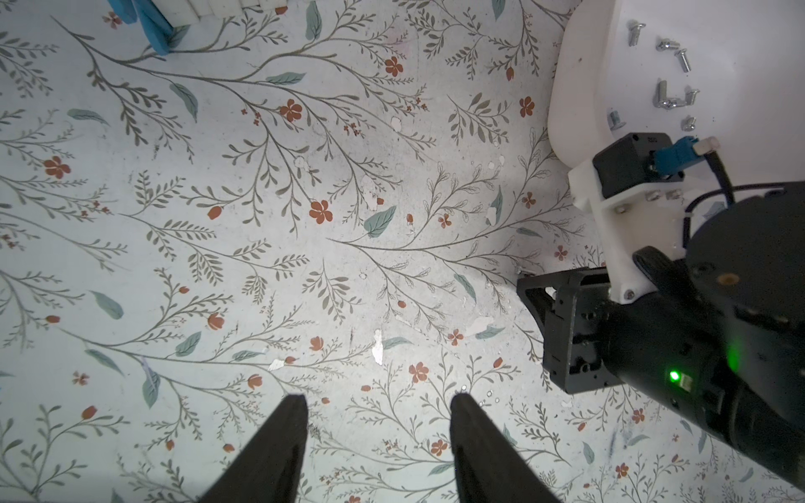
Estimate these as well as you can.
In the gripper's frame, what is the left/right and up/down move toward the small silver screw at pixel (680, 53)? [metres] right: 0.289, up: 0.123
remaining fingertip advance to the small silver screw at pixel (680, 53)? [metres] Just the number. 0.262
